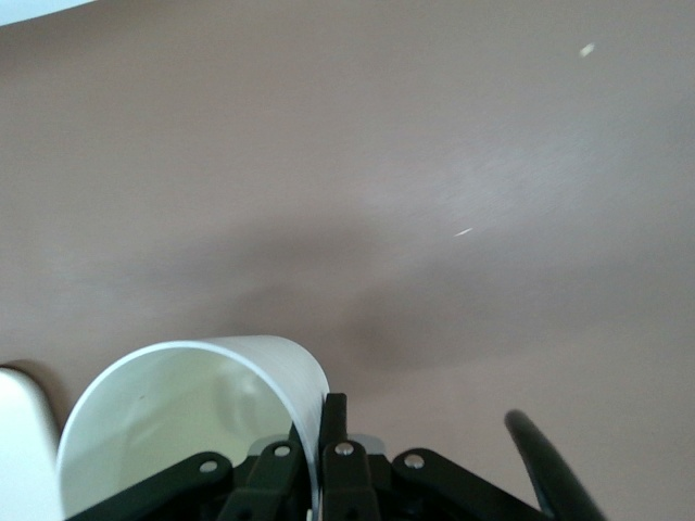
Q1. Depth of the spot at column 159, row 331 from the viewer (centimeters)?
A1. 28 cm

Q2. Depth of the spot at column 300, row 481 from the viewer (centimeters)?
A2. 11 cm

Q3. Depth of the spot at column 515, row 373 from the viewer (centimeters)?
A3. 26 cm

Q4. Depth of the spot at column 648, row 407 from the viewer (centimeters)?
A4. 26 cm

Q5. Depth of the spot at column 674, row 284 from the viewer (centimeters)?
A5. 25 cm

